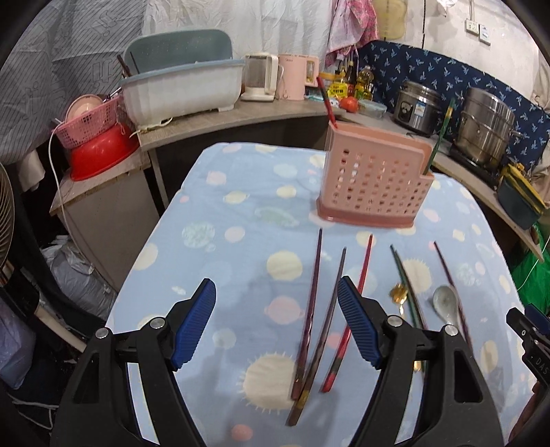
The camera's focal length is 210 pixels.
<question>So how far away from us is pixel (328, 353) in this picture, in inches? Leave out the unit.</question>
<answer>7.4</answer>
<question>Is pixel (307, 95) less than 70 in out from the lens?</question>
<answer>Yep.</answer>
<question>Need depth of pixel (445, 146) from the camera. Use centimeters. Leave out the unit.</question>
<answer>79.1</answer>
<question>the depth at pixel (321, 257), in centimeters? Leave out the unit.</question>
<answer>28.3</answer>
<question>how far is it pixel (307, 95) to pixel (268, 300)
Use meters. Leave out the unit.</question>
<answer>1.077</answer>
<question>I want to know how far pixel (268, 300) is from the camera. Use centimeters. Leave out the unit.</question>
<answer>23.4</answer>
